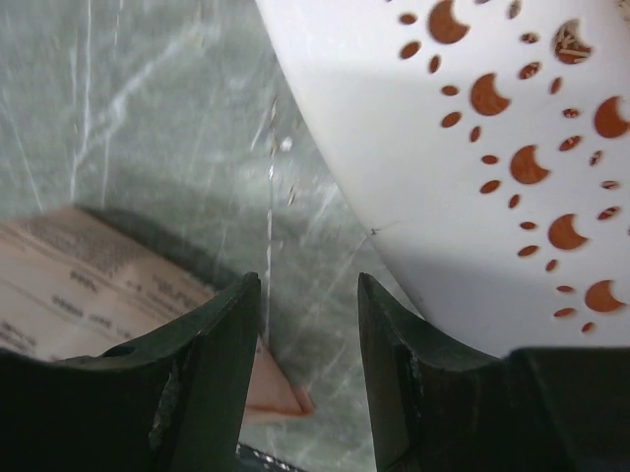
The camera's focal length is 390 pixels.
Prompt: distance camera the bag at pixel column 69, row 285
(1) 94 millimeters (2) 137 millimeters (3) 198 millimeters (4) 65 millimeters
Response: (3)

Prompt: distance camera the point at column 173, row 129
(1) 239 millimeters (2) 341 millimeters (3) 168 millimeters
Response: (1)

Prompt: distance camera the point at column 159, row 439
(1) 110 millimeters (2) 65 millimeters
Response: (2)

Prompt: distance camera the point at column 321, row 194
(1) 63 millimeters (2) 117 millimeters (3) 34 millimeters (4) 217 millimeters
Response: (4)

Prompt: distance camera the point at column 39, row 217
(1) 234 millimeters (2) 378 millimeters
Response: (1)

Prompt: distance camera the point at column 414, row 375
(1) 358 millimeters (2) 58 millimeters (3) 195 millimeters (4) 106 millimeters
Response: (2)

